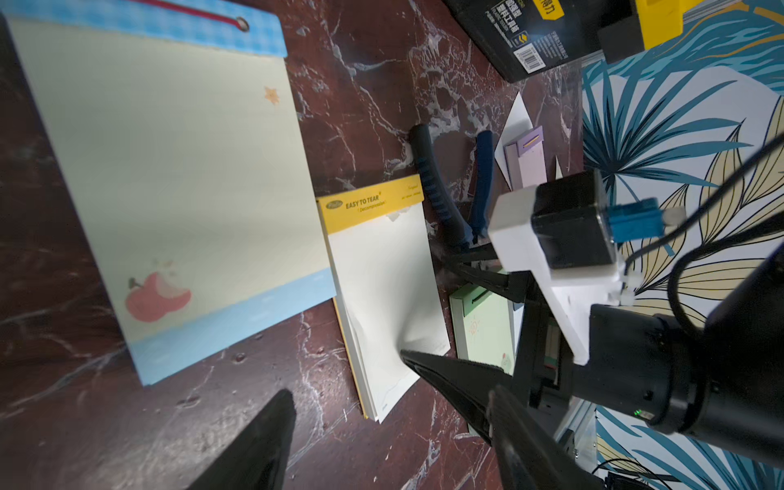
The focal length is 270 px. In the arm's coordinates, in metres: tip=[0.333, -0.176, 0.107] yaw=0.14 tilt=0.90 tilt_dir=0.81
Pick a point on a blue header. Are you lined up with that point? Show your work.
Blue header: pixel (104, 17)
Spot straight below the gripper: (283, 342)
Offset right in the picture: about -0.074 m
Offset up in the picture: about 0.128 m
Picture right, in the arm's axes = (cos(yaw), sin(yaw)) = (cos(0.14), sin(0.14)) = (0.990, 0.140)
Picture up, in the arm's axes = (-sin(yaw), cos(yaw)) = (-0.140, 0.990)
Move = offset right * picture right + offset up * picture up = -0.074 * (0.990, 0.140) + 0.128 * (-0.140, 0.990) = (-0.091, 0.116) m
New position = tip + move = (0.333, -0.176) + (-0.091, 0.116) = (0.242, -0.060) m
Length of the move = sqrt((-0.091)^2 + 0.116^2) = 0.147 m
Lined up (within 0.02 m)? 0.147 >= 0.02, so no
